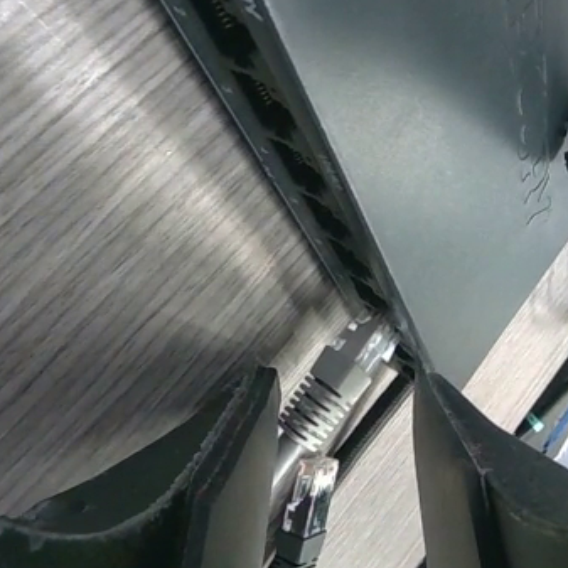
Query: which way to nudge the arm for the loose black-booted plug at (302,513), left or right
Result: For alignment with the loose black-booted plug at (302,513), the direction of travel is left.
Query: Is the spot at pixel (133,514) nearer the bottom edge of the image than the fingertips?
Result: Yes.
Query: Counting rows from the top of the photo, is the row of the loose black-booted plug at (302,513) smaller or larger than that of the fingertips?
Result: The row number is larger for the loose black-booted plug at (302,513).
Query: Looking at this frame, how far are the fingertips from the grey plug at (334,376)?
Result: Right now, the grey plug at (334,376) is 0.7 cm from the gripper tips.
